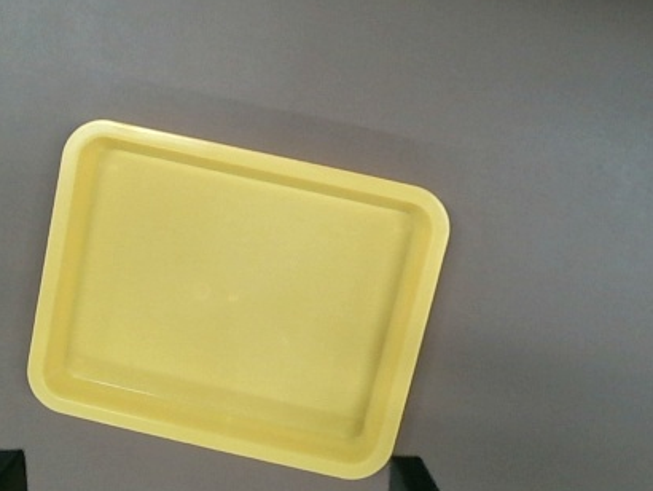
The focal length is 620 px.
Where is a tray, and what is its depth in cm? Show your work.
Position in the image: (236, 297)
Endpoints: (46, 258), (419, 341)
Size in the image = √((419 − 46)² + (341 − 258)²) = 382 px
True size ≈ 33.0 cm
Distance from the camera = focal length × true size / size in the image = 620 × 33.0 / 382 = 53.6 cm
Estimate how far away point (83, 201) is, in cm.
54.6
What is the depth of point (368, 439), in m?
0.56
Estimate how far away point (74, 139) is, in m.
0.52
